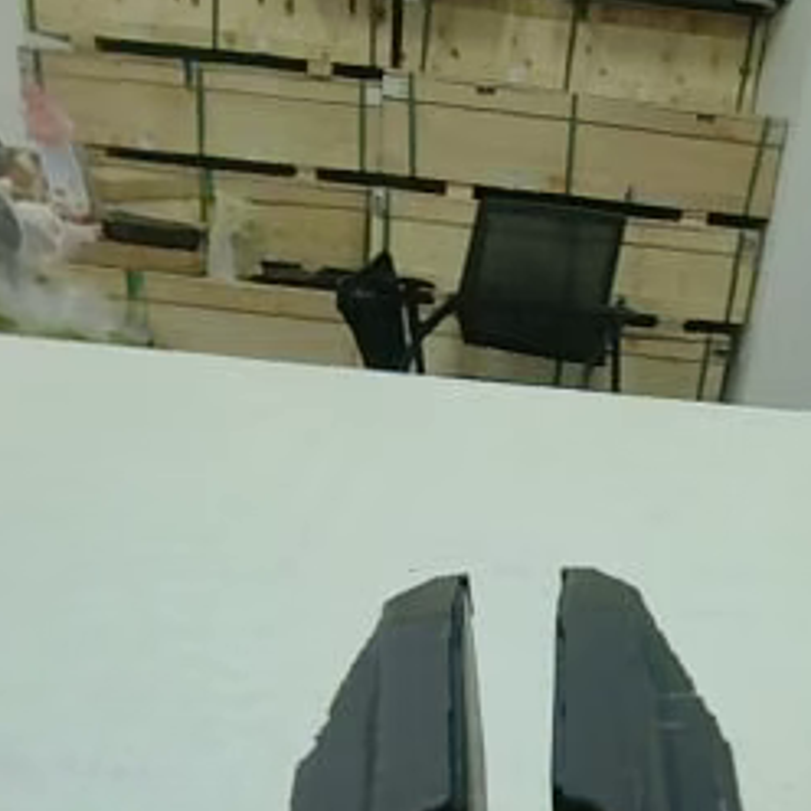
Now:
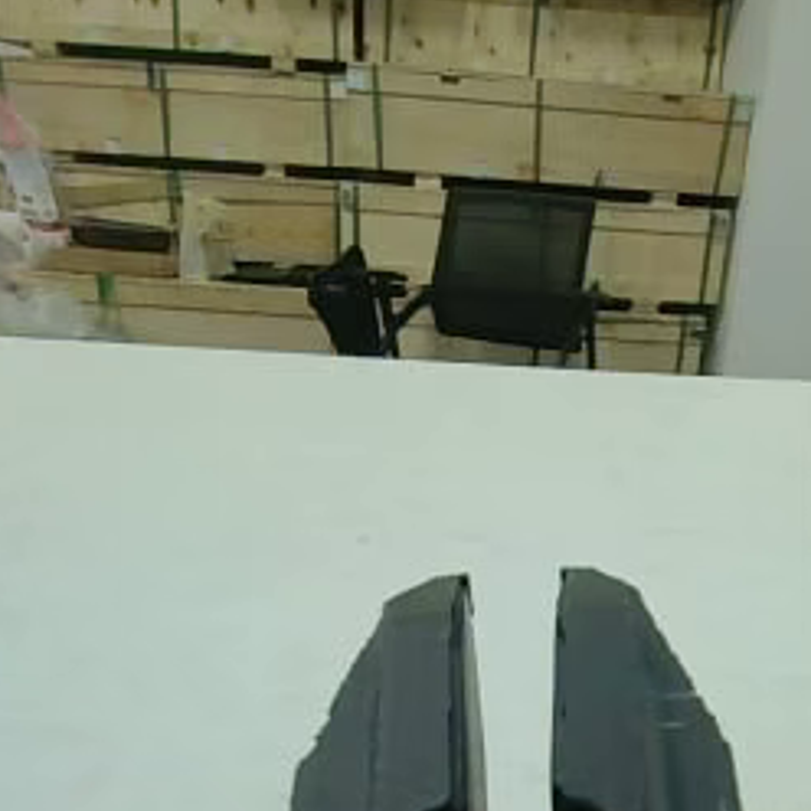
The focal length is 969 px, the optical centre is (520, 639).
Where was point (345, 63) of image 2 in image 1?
[381, 70]
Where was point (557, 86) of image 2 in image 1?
[592, 101]
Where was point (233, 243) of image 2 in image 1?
[262, 244]
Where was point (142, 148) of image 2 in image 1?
[175, 146]
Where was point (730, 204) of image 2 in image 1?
[760, 225]
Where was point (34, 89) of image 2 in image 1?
[71, 83]
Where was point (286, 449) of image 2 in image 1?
[319, 470]
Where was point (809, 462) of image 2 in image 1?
out of view
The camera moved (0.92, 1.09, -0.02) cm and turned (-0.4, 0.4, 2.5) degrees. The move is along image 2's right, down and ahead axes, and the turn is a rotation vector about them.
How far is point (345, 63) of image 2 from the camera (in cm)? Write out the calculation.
Same point in image 1: (381, 70)
Lens distortion: small
Without the rotation = (381, 70) rotated by (0.4, -0.4, -2.5) degrees = (349, 67)
Parallax in x = 349 - 345 = 4 px, too small to triangulate
Estimated depth ≈ 273.3 cm
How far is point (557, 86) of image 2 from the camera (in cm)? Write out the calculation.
Same point in image 1: (592, 101)
Lens distortion: small
Without the rotation = (592, 101) rotated by (0.4, -0.4, -2.5) degrees = (562, 90)
Parallax in x = 562 - 557 = 5 px, too small to triangulate
Estimated depth ≈ 272.5 cm
